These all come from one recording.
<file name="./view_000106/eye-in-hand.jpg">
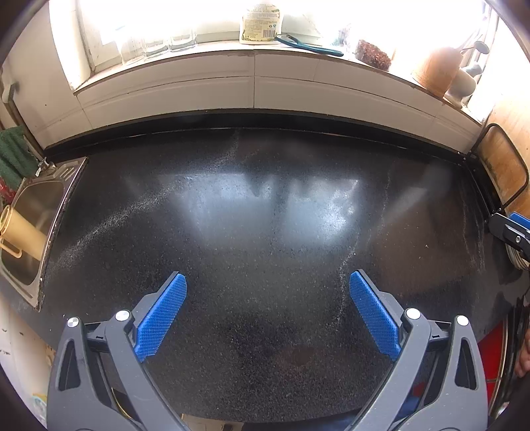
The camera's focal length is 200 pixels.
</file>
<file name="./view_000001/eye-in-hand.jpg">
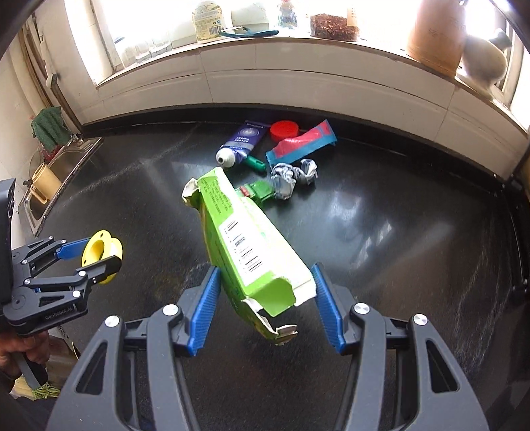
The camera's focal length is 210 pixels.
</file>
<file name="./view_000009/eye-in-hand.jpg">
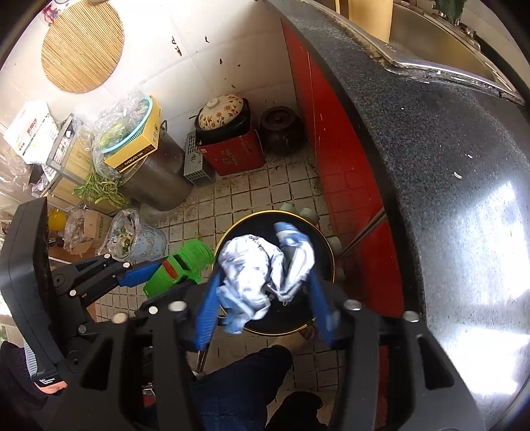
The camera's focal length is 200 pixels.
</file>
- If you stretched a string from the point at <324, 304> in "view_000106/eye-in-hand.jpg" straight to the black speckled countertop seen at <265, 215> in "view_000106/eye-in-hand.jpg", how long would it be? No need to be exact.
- They're about 0.15 m apart.
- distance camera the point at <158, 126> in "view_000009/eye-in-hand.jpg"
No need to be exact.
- Approximately 0.74 m.
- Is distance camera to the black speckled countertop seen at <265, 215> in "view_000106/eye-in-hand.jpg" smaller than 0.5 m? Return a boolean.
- True
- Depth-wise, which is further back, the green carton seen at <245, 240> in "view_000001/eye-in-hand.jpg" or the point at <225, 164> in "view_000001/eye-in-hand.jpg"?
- The point at <225, 164> in "view_000001/eye-in-hand.jpg" is further away.
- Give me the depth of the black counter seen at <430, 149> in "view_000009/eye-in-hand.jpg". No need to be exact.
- Estimated at 0.10 m.
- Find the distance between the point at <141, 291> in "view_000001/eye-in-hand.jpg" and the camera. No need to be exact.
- 0.22 m or so.
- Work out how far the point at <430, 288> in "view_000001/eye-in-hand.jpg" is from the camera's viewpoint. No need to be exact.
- Maybe 0.18 m.
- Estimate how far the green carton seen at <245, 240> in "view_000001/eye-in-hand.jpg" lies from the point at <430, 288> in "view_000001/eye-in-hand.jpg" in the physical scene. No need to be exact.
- I'd say 0.24 m.
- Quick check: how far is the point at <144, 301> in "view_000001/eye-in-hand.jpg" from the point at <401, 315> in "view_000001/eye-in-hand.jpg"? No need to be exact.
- They're about 0.31 m apart.
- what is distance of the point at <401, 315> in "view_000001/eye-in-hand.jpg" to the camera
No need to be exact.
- Somewhere near 0.17 m.
